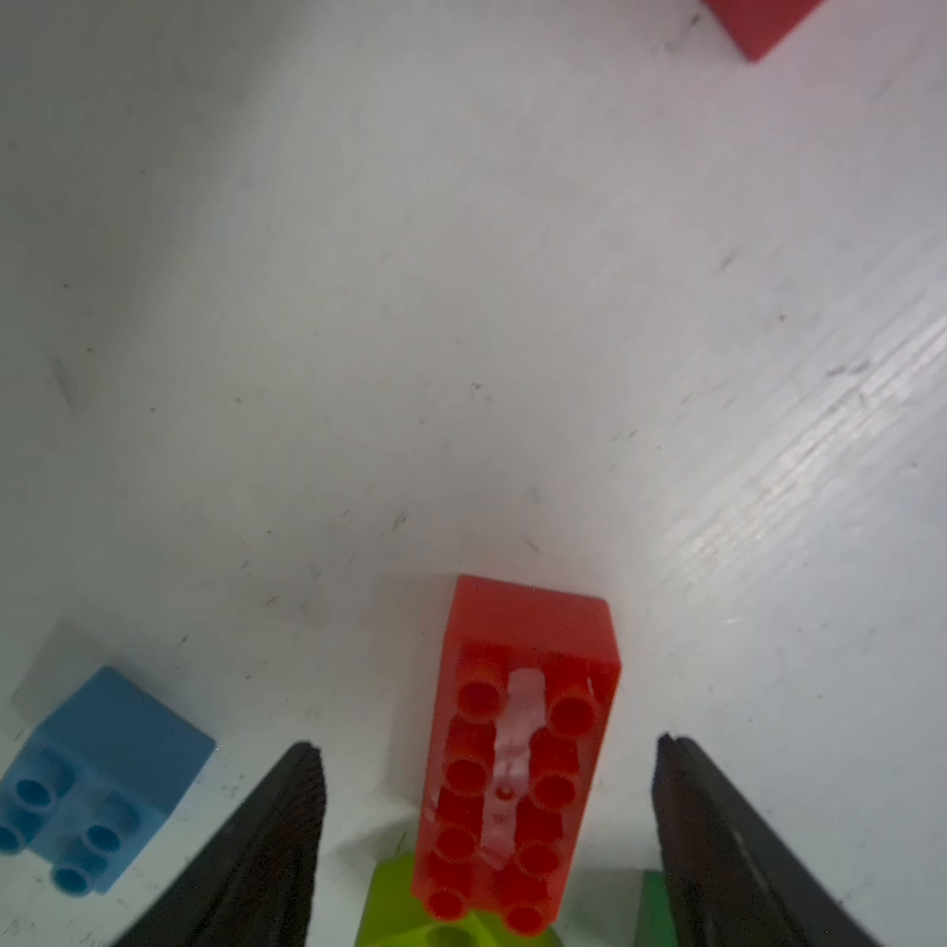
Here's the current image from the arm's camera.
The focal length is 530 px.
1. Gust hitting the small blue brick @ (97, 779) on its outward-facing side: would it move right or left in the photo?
Right.
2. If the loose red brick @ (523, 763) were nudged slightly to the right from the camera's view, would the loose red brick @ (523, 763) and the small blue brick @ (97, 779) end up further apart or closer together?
Further apart.
